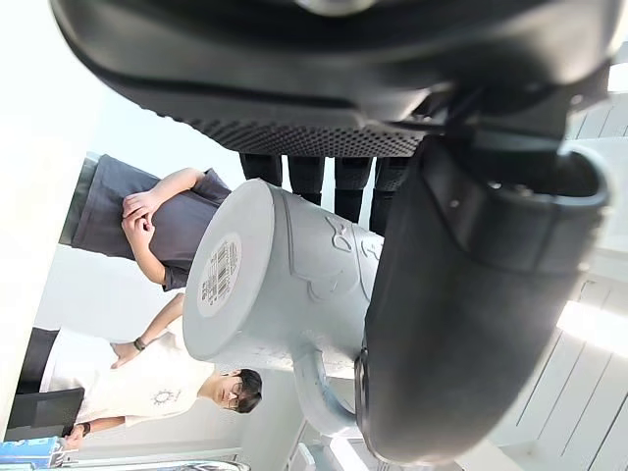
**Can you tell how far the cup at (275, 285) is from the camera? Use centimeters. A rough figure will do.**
8

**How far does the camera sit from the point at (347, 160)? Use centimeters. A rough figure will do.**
12

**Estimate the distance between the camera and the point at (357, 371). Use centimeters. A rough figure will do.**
9

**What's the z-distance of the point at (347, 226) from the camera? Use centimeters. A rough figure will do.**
10

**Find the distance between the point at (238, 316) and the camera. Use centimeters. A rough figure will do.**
8

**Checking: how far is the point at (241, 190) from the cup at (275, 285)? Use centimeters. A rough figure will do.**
5

